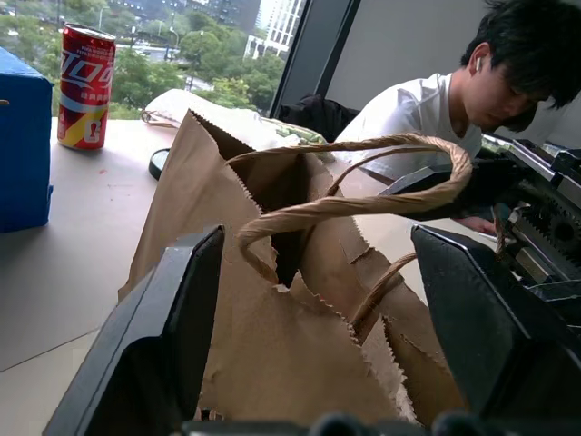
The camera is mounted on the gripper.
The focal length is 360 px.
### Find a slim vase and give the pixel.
I don't see any slim vase in this image.

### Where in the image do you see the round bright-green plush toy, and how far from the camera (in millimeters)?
I can't find the round bright-green plush toy in this picture.

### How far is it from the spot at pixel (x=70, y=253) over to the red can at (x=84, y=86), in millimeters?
about 230 mm

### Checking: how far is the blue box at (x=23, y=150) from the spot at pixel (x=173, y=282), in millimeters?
about 266 mm

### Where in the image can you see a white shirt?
(x=413, y=113)

